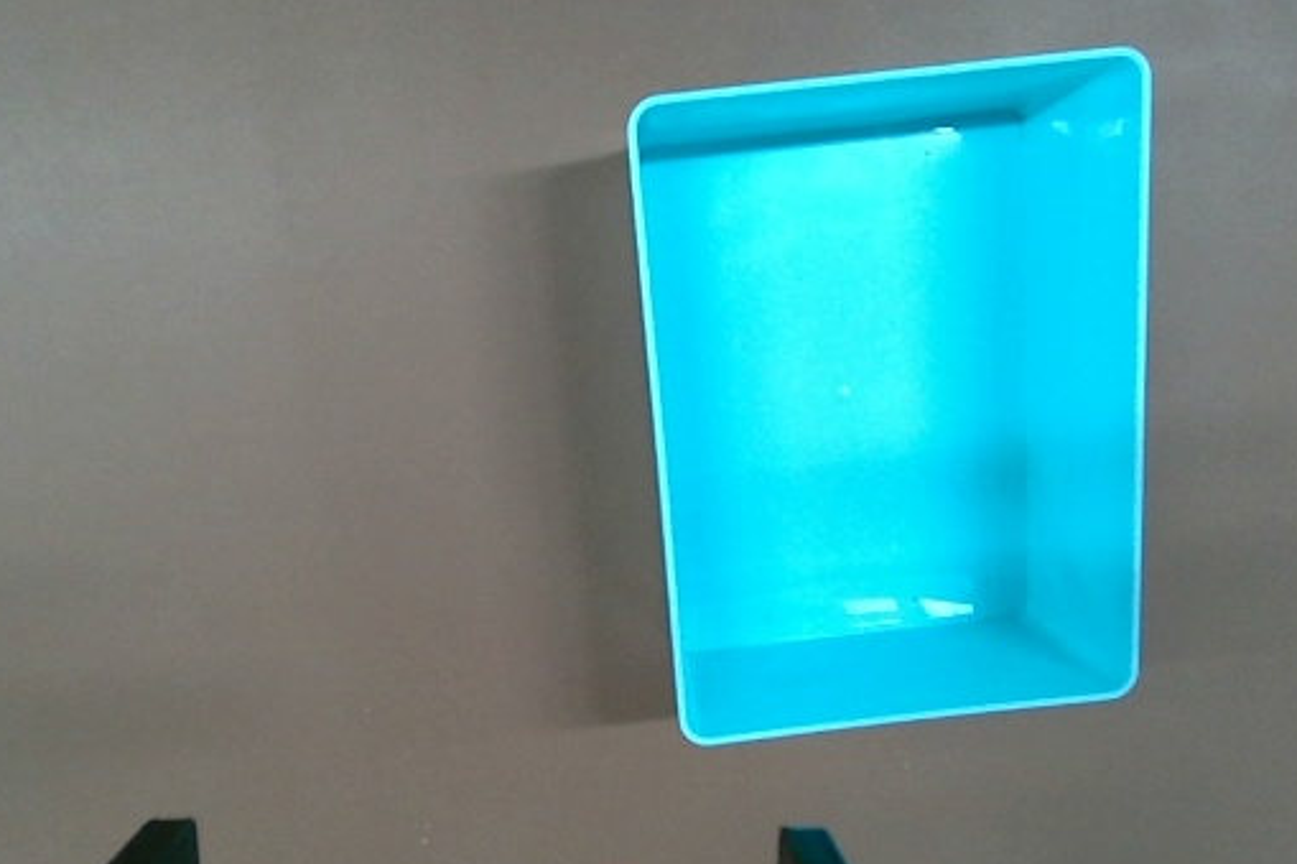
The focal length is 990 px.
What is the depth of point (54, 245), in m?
0.553
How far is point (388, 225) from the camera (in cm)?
55.5
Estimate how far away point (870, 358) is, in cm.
57.4
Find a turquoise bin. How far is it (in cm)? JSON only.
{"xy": [1068, 383], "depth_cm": 53.5}
